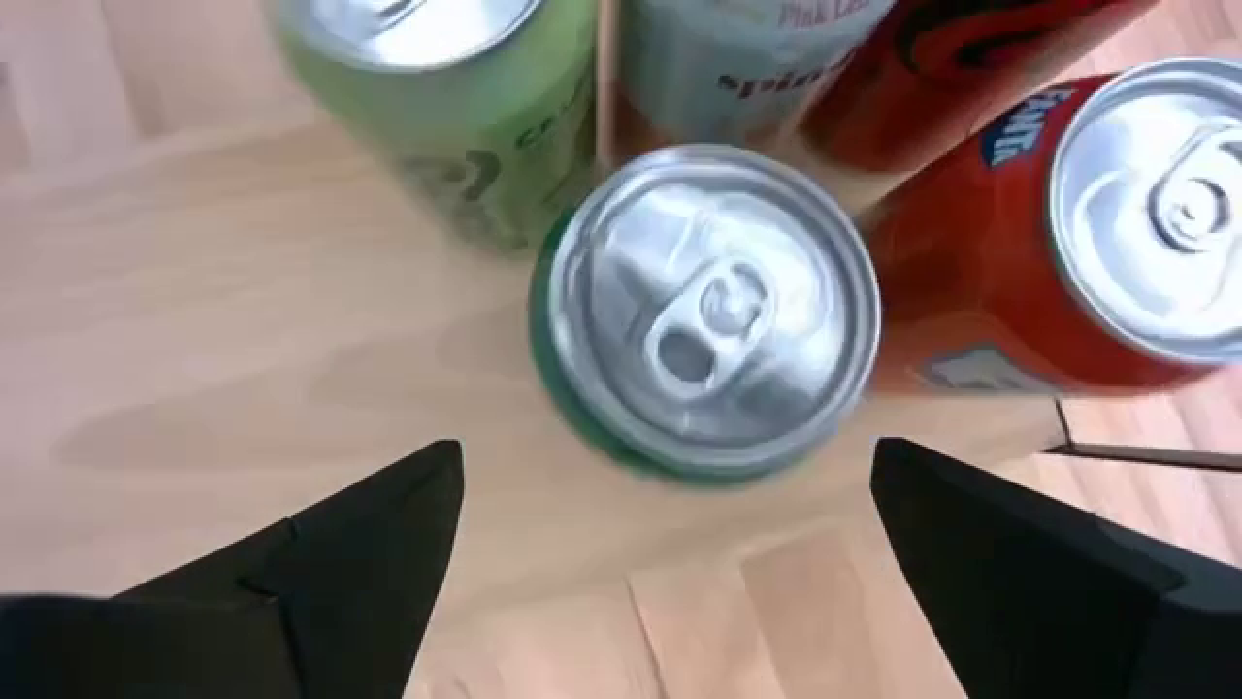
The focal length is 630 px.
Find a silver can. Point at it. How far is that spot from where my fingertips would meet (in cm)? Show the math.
Where the fingertips would meet: at (677, 461), depth ≈ 10.9 cm
Silver can: at (705, 303), depth ≈ 10.1 cm
Ahead = object depth - fingertip depth = 10.1 - 10.9 = -0.8 cm
Right of the fingertips ≈ 0.4 cm
Down from the fingertips ≈ -2.7 cm
Total distance = √(ahead² + right² + down²) = √((-0.8)² + 0.4² + (-2.7)²) = 2.8 cm
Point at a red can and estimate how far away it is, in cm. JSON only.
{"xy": [1054, 243], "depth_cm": 10.9}
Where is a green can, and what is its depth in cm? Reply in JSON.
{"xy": [455, 78], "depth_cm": 11.5}
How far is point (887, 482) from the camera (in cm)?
10.2
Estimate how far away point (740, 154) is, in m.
0.103
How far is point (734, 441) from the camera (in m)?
0.100
